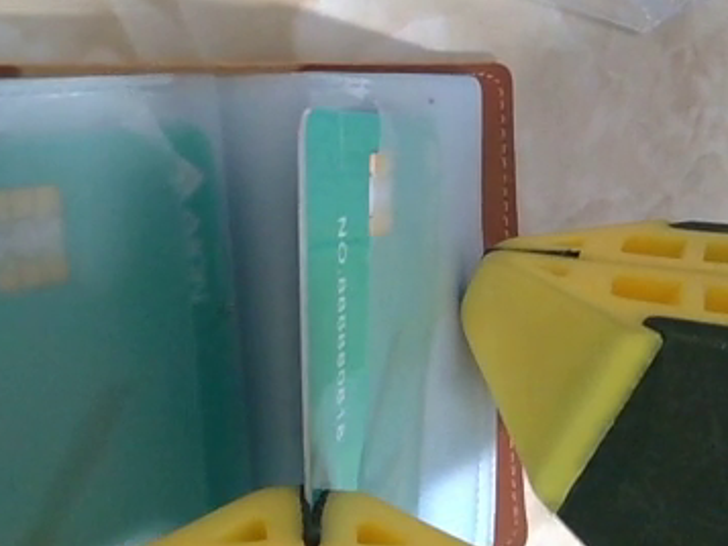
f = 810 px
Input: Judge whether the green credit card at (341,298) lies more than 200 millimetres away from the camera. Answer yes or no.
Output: no
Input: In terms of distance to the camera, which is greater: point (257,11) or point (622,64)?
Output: point (622,64)
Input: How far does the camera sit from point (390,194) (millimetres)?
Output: approximately 124 millimetres
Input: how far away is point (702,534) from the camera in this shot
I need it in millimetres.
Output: approximately 118 millimetres
